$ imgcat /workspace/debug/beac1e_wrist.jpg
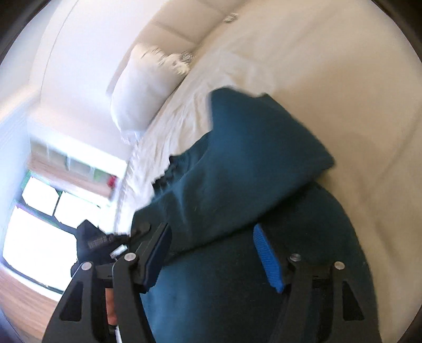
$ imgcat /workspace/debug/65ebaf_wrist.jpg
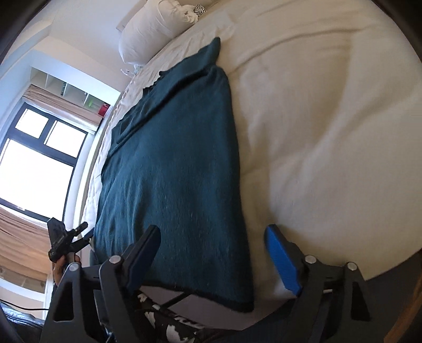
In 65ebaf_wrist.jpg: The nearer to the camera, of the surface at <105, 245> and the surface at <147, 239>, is the surface at <147, 239>.
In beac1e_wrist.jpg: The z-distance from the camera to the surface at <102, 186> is 211.5 cm.
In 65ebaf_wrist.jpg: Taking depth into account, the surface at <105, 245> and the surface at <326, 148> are 41.1 cm apart.
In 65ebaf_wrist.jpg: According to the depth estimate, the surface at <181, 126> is 22.4 cm from the camera.
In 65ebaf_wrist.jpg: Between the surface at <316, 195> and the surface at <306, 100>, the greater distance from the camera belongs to the surface at <306, 100>.
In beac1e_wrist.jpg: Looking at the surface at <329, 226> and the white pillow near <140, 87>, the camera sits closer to the surface at <329, 226>.
